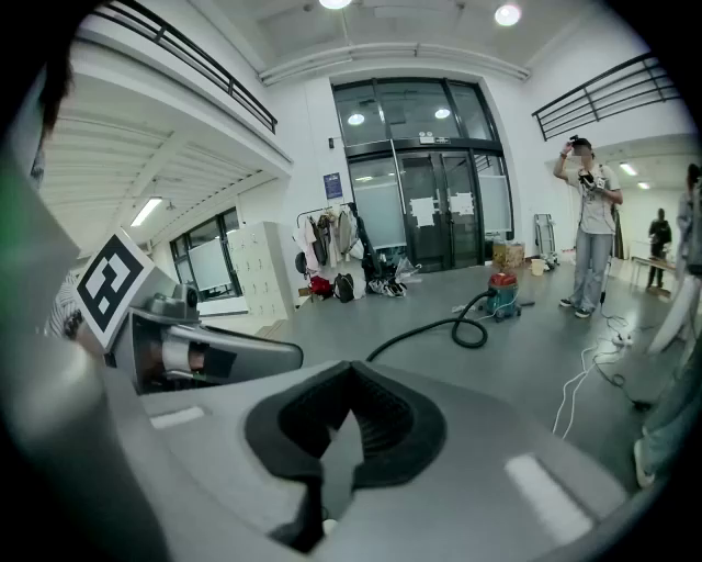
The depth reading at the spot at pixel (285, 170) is 228 centimeters.
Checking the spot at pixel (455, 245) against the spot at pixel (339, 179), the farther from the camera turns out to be the spot at pixel (455, 245).
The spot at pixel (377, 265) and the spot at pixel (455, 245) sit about 173 centimeters from each other.
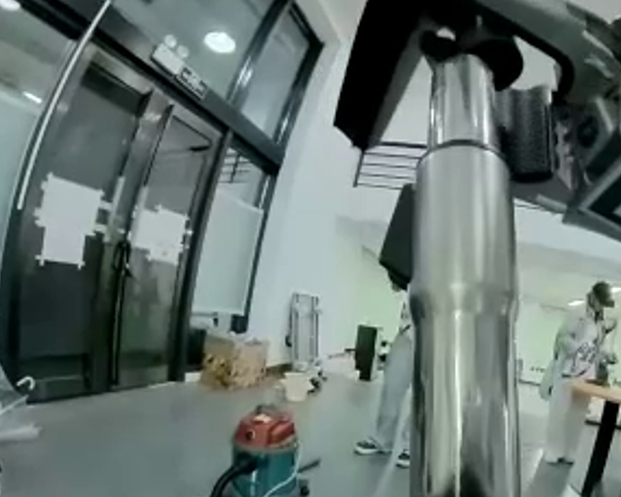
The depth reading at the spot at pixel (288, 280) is 423 centimeters.
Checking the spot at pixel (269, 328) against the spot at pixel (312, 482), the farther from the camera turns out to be the spot at pixel (269, 328).
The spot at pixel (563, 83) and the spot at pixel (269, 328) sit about 397 centimeters from each other.
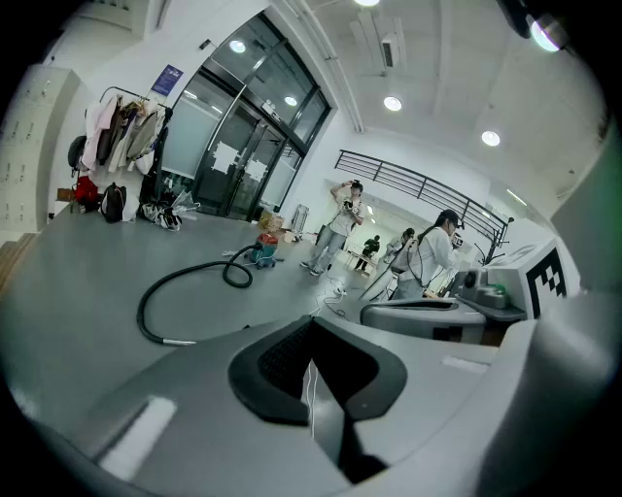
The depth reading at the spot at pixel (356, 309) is 207 centimeters.
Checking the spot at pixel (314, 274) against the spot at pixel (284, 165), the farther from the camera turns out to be the spot at pixel (284, 165).
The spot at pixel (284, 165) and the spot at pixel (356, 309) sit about 376 centimeters from each other.
